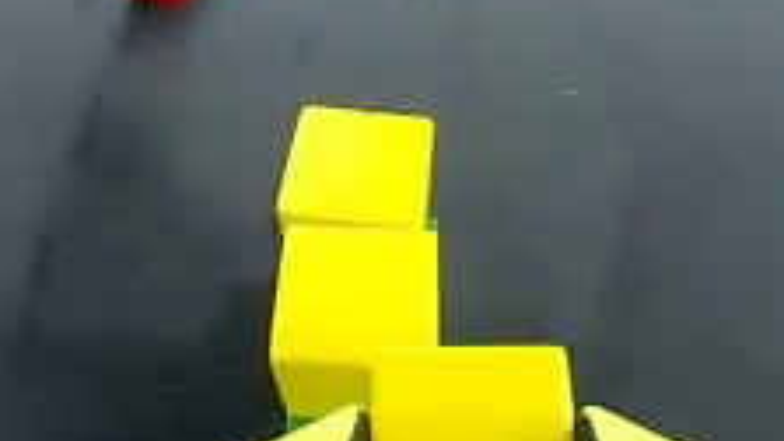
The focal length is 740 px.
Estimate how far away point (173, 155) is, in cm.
26.7
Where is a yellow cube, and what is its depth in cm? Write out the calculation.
Location: (355, 295)
Endpoints: (274, 322), (439, 322)
Span in pixels = 439 - 274 = 165 px
Physical span ≈ 3.0 cm
Depth = focal length · physical span / span in pixels = 740 · 3.0 / 165 = 13.5 cm
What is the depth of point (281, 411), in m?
0.205
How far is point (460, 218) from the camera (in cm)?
26.0
